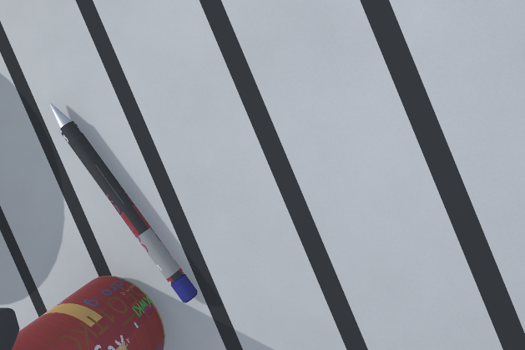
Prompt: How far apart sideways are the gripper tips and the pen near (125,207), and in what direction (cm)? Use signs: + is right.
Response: -5.1

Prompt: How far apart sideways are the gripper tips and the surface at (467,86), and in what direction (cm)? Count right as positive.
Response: 7.5

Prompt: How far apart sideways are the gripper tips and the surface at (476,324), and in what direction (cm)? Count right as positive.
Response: 8.7

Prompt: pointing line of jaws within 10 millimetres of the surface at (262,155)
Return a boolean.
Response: false

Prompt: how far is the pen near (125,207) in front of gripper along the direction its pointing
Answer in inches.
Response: 4.7

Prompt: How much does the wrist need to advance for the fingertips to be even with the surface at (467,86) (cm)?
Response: 9.1

